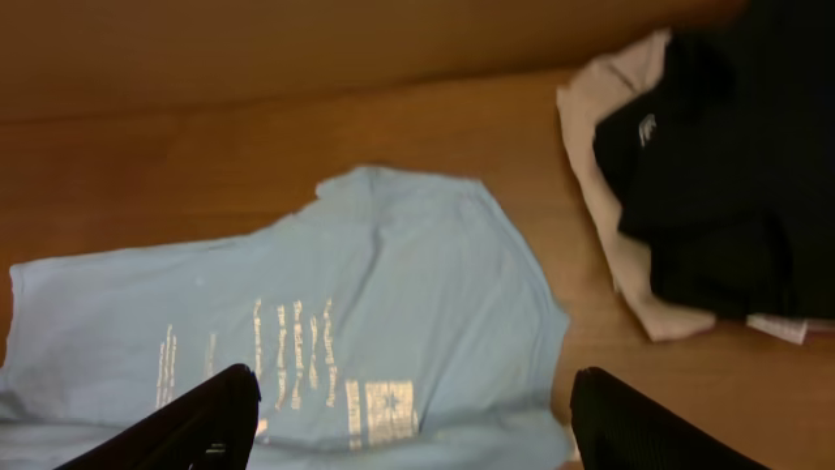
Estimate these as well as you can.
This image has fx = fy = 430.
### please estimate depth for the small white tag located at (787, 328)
297 millimeters

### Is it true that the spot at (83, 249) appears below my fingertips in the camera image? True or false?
False

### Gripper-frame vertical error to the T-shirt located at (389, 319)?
Down: 192 millimeters

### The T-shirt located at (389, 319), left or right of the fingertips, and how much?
Left: 27 millimeters

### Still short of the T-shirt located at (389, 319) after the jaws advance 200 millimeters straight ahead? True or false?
True

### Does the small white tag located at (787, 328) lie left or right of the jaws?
Right

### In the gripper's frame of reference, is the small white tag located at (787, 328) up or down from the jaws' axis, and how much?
Down: 114 millimeters

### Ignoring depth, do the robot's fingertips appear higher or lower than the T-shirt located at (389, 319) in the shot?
Lower

